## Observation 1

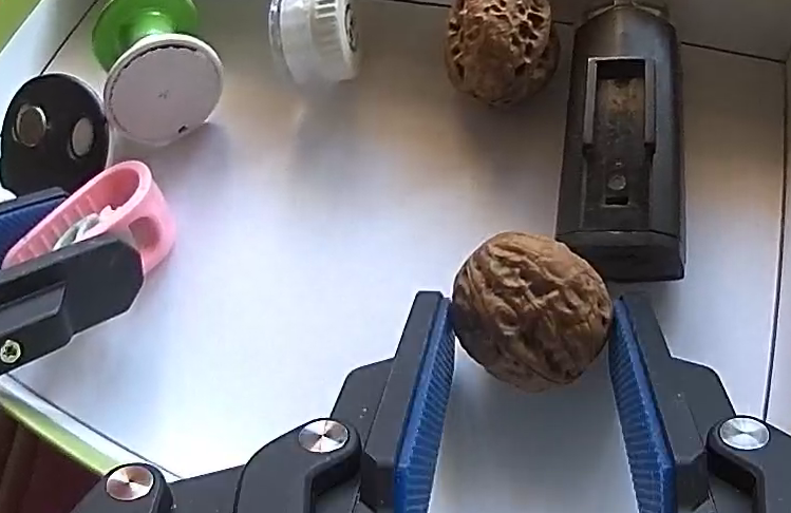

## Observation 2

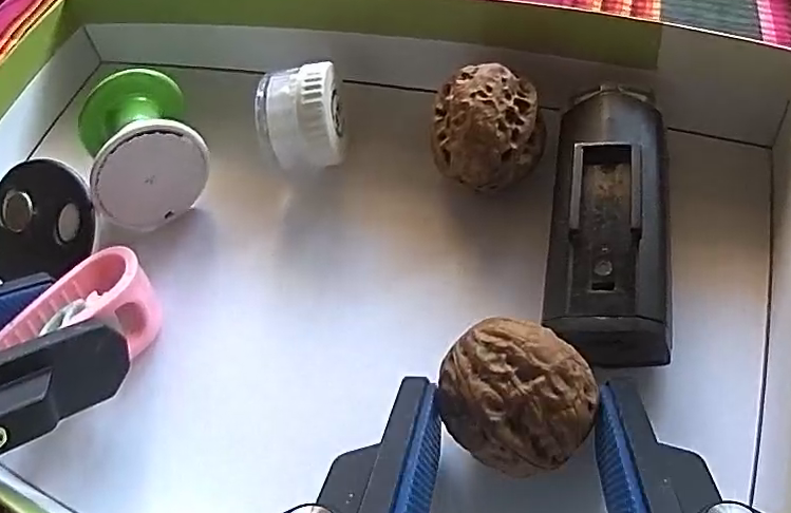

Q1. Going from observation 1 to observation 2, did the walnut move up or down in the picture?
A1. down

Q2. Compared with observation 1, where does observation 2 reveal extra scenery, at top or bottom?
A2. top

